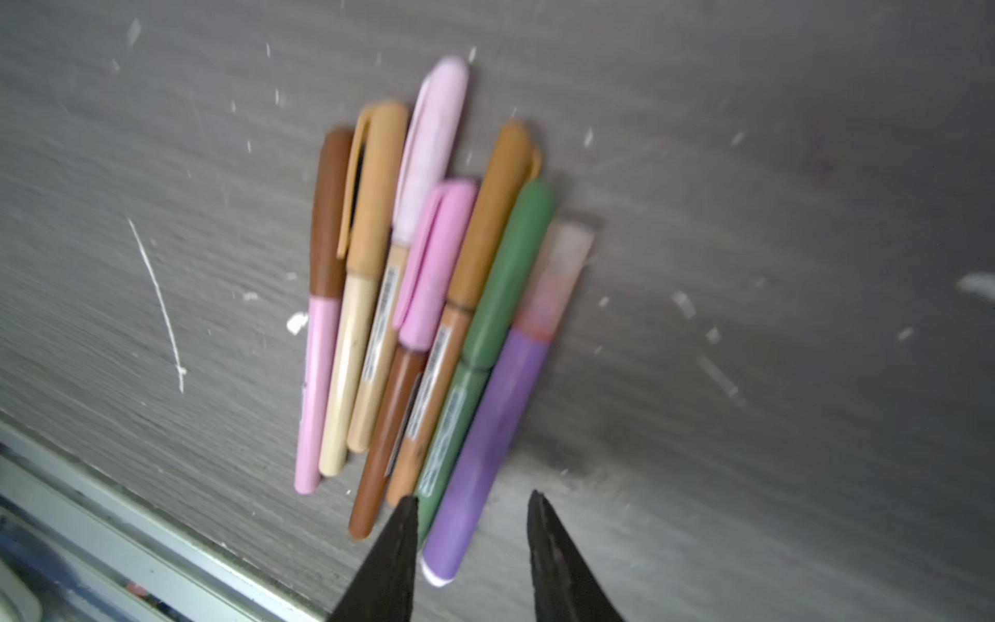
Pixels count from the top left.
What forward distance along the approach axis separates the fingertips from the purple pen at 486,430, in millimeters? 31 mm
